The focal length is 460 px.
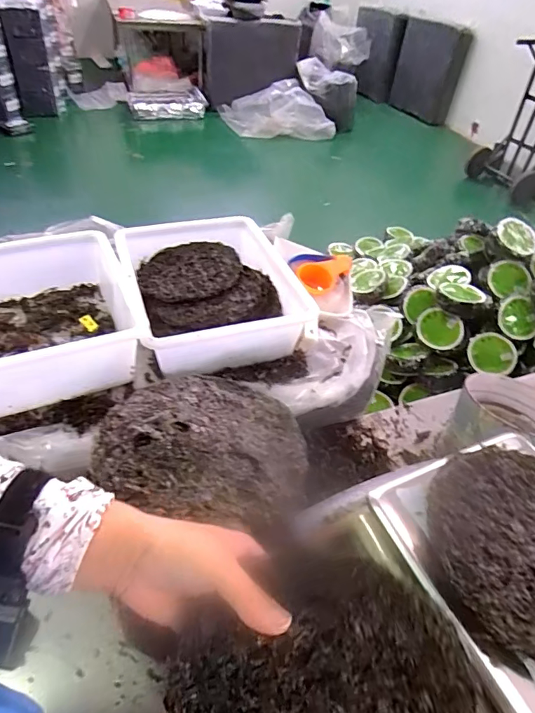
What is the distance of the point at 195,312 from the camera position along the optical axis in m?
0.780

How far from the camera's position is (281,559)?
1.038 ft

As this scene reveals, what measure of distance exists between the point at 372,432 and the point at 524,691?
54.7 centimetres

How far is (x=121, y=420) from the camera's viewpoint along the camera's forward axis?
46.3cm

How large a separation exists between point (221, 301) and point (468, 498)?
0.488 metres

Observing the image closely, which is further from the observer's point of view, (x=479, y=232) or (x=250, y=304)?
(x=479, y=232)

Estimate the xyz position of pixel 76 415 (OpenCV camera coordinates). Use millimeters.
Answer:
(-273, 83, 661)

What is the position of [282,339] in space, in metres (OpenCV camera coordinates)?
(0.025, -0.029, 0.743)

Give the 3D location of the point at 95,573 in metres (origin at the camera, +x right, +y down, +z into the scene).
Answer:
(-0.113, 0.141, 0.311)

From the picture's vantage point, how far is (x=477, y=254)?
6.187 ft

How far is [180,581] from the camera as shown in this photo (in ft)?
1.007

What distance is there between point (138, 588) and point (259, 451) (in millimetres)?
180

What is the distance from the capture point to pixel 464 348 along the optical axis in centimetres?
172.0

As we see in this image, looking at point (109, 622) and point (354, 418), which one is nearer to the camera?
point (109, 622)

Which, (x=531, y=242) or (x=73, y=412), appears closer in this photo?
(x=73, y=412)

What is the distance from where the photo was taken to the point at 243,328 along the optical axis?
2.281ft

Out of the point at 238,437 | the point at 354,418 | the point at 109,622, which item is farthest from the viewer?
the point at 354,418

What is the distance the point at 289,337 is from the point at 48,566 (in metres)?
0.508

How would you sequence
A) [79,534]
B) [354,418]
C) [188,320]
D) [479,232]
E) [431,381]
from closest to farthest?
[79,534]
[188,320]
[354,418]
[431,381]
[479,232]

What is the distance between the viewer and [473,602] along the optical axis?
16.50 inches

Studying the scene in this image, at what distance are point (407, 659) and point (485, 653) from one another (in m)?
0.172

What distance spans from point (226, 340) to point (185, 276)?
23.1 cm

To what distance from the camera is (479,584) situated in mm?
424
